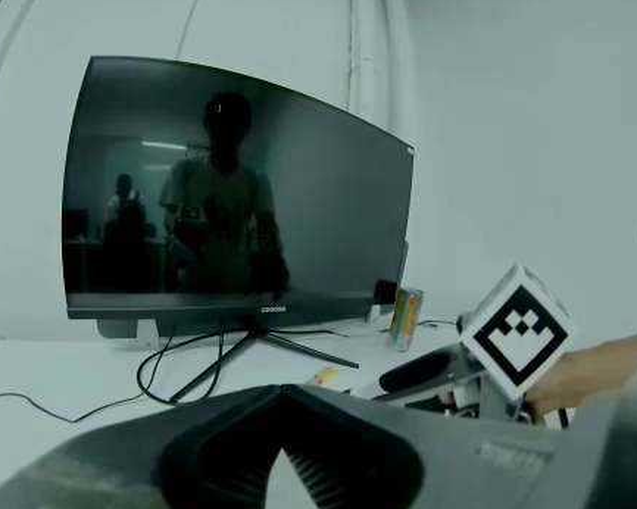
<question>Distance of the surface at (300, 112) from the lens? [meters] Leave out the unit.</question>
<answer>0.319</answer>
<question>Camera distance of the surface at (209, 118)? [meters] Leave out the unit.</question>
<answer>0.247</answer>
<question>Depth to the surface at (252, 143), please. [meters] Leave out the unit.</question>
<answer>0.285</answer>
<question>Between the surface at (265, 143) and the surface at (181, 337), which is nearer the lens?</question>
<answer>surface at (265, 143)</answer>
<question>How far is the surface at (252, 143) away from the surface at (118, 380)? [meters] Leave out the unit.</question>
<answer>0.407</answer>
<question>how far away is the surface at (118, 380) from the camera in this shot
[meters] Leave out the unit.</question>
<answer>0.214</answer>
<question>How far do you reckon the surface at (181, 337) is from the surface at (300, 112)? [meters] Leave out the unit.</question>
<answer>0.454</answer>
